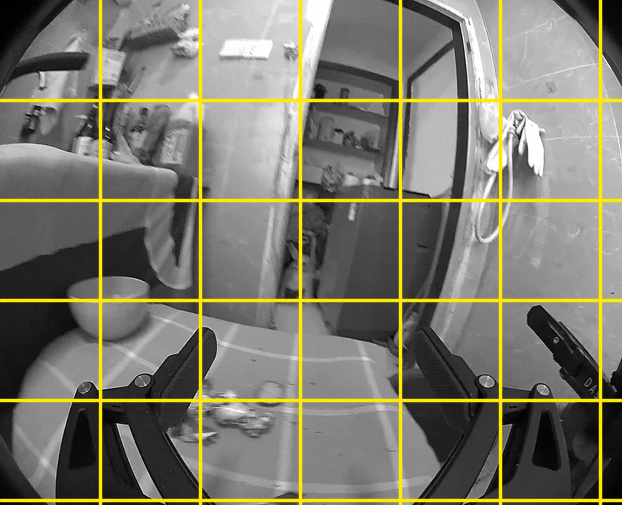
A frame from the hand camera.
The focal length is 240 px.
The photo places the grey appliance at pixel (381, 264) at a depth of 45.6 inches.
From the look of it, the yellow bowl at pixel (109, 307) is 8.2 inches from the camera.
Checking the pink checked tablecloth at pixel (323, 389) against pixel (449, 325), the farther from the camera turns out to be pixel (449, 325).
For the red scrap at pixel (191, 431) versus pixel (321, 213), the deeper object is pixel (321, 213).
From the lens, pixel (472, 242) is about 30.7 inches away.
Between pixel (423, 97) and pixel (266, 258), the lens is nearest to pixel (266, 258).
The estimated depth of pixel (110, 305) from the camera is 8.2 inches.
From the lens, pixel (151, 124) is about 18.4 inches away.
